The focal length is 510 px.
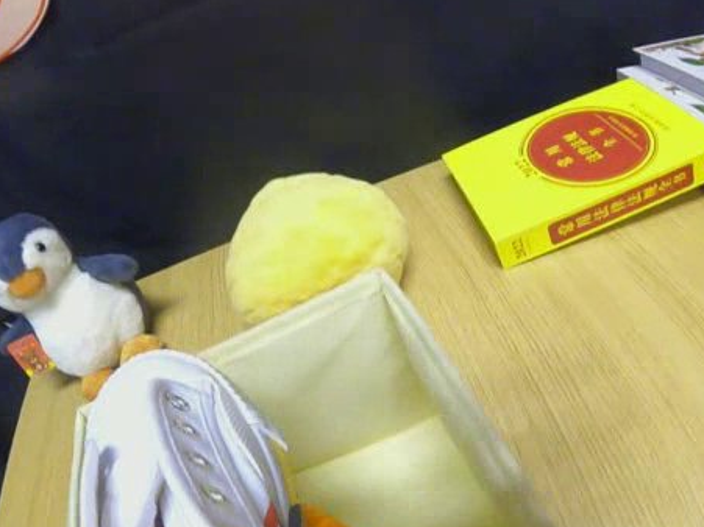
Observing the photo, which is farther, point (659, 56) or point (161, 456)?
point (659, 56)

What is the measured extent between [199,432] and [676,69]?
626 millimetres

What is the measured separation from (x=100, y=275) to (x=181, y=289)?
13.0 centimetres

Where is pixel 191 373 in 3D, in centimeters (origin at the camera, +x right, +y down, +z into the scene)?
(-4.9, 3.9, 14.8)

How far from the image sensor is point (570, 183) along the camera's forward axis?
43.8 cm

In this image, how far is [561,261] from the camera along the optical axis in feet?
1.443

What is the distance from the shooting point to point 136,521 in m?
0.104

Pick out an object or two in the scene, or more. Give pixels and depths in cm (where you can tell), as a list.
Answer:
- penguin plush (63,304): 45.2 cm
- open cream fabric storage box (462,421)
- yellow book (587,167): 44.2 cm
- wooden table (665,373): 32.1 cm
- white canvas shoe (188,468): 11.7 cm
- yellow fluffy ball (312,240): 40.2 cm

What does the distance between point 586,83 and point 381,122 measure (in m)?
0.315

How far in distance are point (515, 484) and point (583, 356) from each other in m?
0.226

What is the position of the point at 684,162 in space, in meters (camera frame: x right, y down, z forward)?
(0.308, -0.110, 0.389)

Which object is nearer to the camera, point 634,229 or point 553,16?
point 634,229

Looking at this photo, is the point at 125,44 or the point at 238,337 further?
the point at 125,44

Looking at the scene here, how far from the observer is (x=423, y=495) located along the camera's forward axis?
1.019 feet

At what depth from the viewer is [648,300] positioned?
0.375 meters

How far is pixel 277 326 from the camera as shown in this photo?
0.257 meters

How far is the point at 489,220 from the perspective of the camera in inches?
17.83

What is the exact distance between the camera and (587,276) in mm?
416
